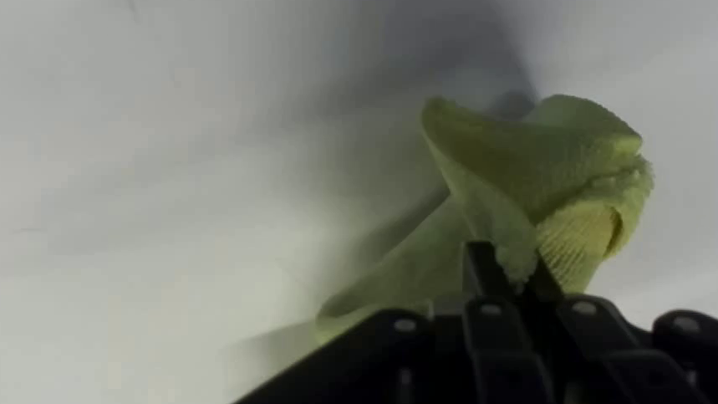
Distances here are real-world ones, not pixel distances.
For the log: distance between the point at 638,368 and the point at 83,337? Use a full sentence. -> Going straight from the point at 638,368 to the point at 83,337 covers 11.2 inches.
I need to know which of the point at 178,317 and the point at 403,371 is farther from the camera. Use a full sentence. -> In terms of distance to the camera, between the point at 178,317 and the point at 403,371 the larger belongs to the point at 178,317.
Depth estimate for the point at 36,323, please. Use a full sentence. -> The point at 36,323 has a depth from the camera of 12.2 inches.
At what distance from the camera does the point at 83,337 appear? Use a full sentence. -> The distance from the camera to the point at 83,337 is 12.4 inches.
